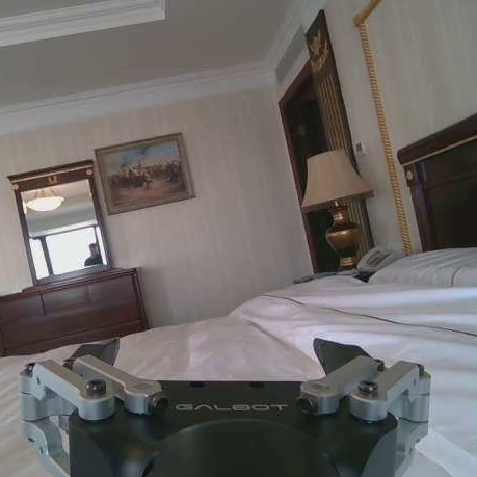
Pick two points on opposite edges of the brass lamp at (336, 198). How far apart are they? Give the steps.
Real span ≈ 56.6 cm
Edge pixels: (311, 157), (360, 237)
Span in the image = √((360 - 311)² + (237 - 157)²) = 94 px
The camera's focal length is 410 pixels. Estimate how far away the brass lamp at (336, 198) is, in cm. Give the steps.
Depth = focal length · real span / span in the image = 410 · 56.6 / 94 = 246.9 cm
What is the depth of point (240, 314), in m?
1.566
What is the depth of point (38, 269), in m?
3.482
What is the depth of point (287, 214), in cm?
373.3
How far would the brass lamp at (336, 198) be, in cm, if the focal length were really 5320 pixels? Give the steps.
Depth = focal length · real span / span in the image = 5320 · 56.6 / 94 = 3203.3 cm
